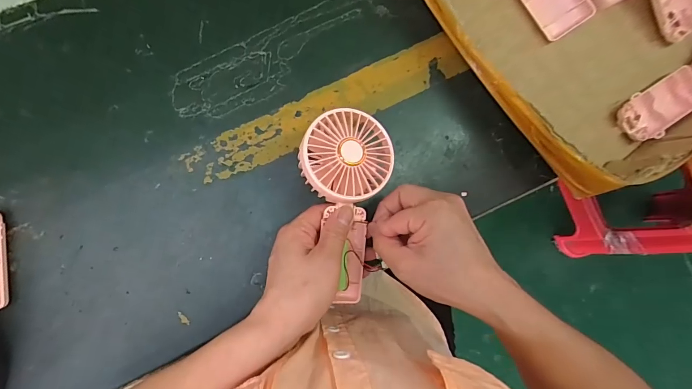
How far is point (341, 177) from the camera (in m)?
0.32
